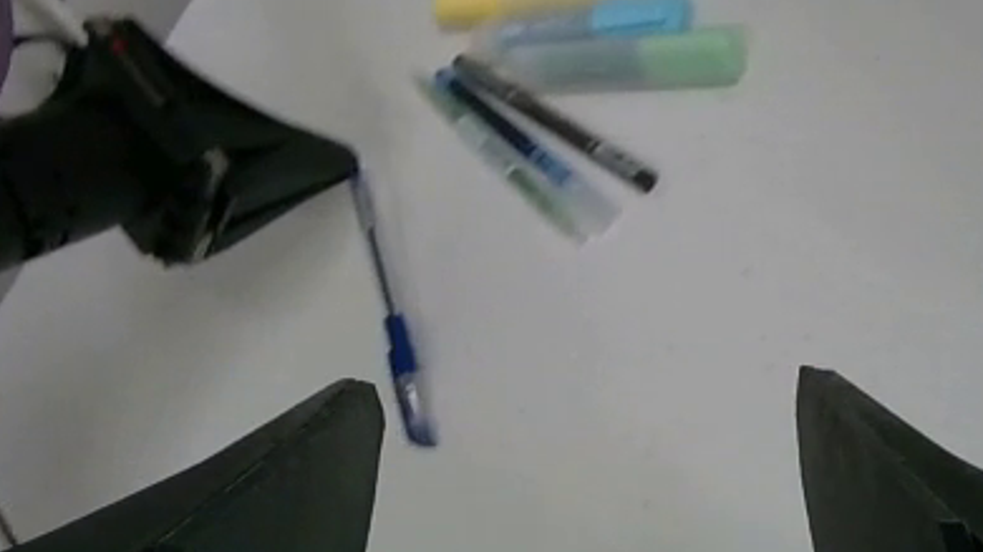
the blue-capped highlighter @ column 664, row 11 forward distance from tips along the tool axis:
11.5 inches.
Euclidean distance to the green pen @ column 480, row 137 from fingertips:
14.2 inches.
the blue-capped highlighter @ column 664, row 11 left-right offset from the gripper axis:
Right by 1.0 inches.
